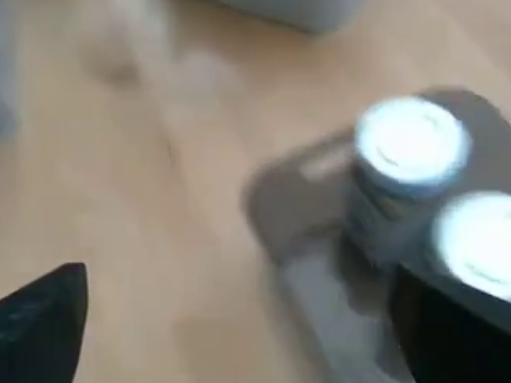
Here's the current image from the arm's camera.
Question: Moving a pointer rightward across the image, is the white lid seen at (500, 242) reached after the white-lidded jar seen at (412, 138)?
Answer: yes

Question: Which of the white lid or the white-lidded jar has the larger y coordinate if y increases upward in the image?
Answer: the white-lidded jar

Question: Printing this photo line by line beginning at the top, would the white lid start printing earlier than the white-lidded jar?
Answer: no

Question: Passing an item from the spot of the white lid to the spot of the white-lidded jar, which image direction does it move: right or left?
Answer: left

